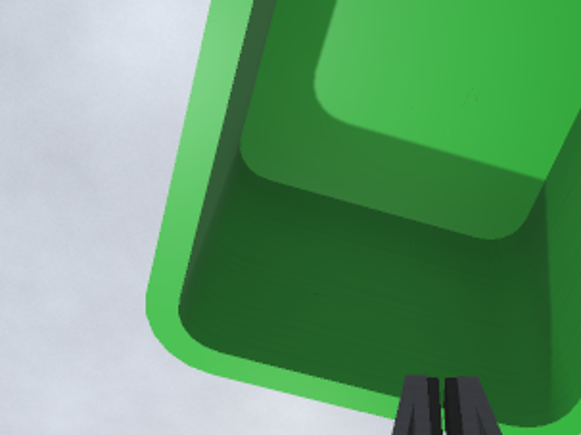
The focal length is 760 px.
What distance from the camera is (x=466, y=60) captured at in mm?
214

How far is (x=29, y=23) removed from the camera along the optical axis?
22.7 cm

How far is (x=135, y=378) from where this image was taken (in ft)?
0.997

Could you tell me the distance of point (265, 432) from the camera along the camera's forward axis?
1.026 ft

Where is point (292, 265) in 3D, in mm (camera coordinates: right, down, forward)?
(1, 13, 213)

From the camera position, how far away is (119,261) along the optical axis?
273 mm

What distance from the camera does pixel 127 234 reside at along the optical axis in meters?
0.267

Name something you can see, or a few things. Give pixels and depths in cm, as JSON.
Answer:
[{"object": "bin", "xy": [463, 121], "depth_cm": 22.5}]

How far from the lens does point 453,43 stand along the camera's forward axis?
211 millimetres

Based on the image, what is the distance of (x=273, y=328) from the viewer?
19.2 cm
